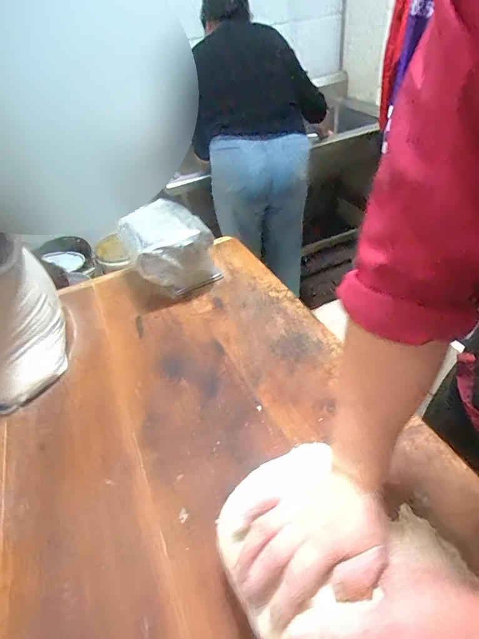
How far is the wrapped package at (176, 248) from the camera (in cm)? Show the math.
Edge pixels: (151, 202), (192, 290)
Real size ~ 23.2 cm
Size in pixels = sqrt((192 - 151)**2 + (290 - 202)**2) = 97 px
Focal length ~ 370 px
Depth = focal length * real size / size in pixels = 370 * 23.2 / 97 = 88.5 cm
